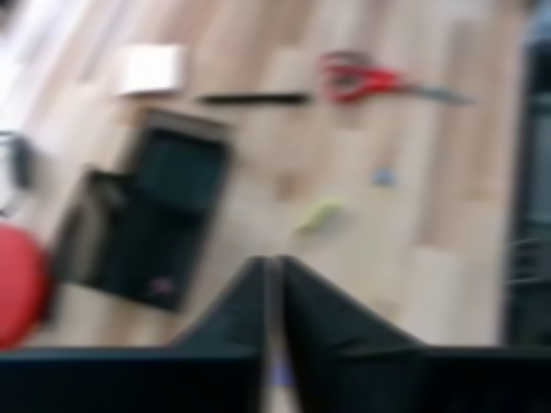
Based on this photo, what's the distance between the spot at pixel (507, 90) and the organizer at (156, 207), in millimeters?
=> About 465 millimeters.
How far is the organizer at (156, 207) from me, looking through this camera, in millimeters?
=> About 421 millimeters.
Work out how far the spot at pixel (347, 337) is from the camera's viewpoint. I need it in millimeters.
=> About 62 millimeters.
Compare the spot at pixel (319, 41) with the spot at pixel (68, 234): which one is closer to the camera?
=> The spot at pixel (68, 234).
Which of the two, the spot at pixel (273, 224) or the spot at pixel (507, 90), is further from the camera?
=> The spot at pixel (507, 90).
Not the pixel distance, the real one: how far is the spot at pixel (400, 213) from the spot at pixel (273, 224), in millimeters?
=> About 144 millimeters.
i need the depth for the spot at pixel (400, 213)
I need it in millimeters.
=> About 435 millimeters.
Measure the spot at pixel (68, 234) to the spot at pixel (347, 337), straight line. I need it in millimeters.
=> About 422 millimeters.
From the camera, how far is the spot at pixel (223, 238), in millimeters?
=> About 415 millimeters.
